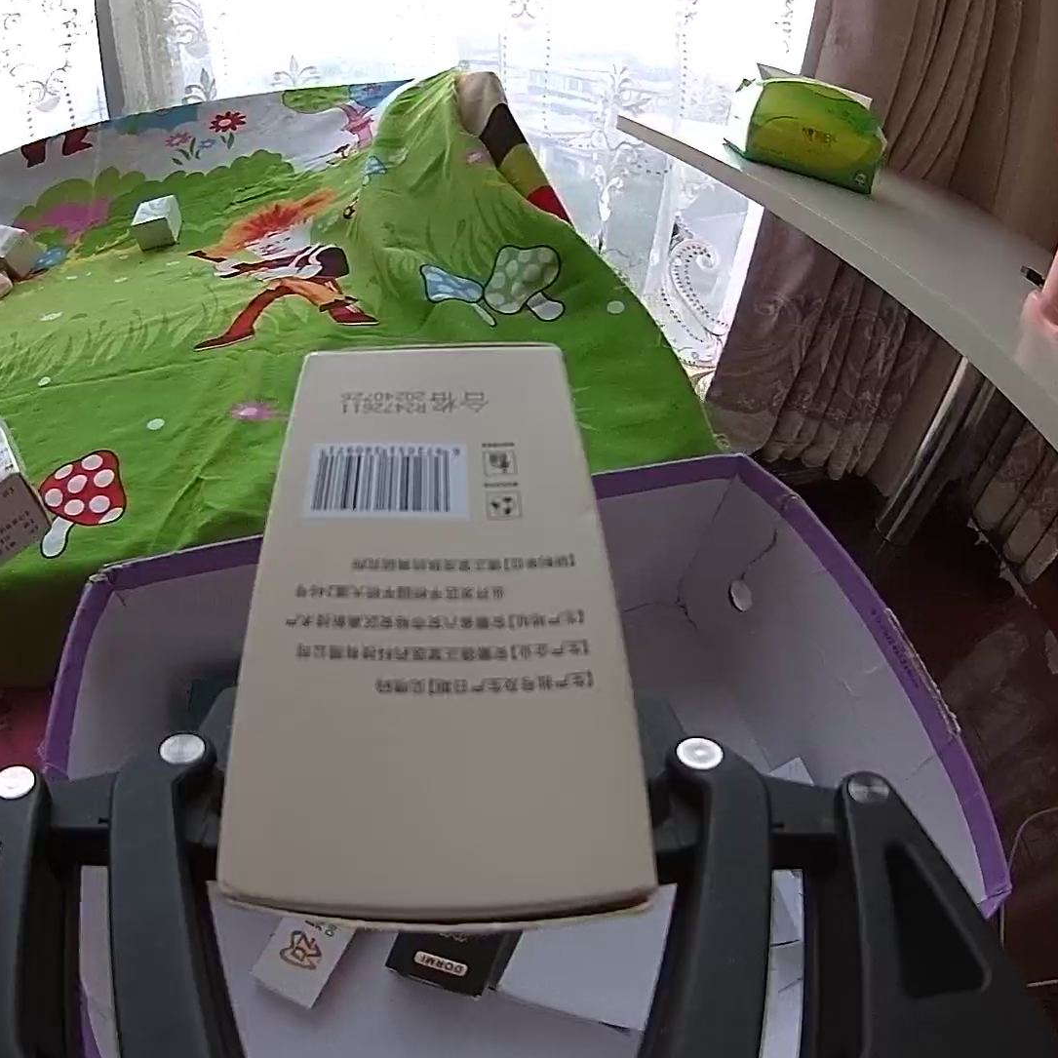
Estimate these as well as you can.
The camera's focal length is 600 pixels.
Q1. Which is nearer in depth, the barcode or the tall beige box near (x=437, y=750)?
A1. The tall beige box is closest.

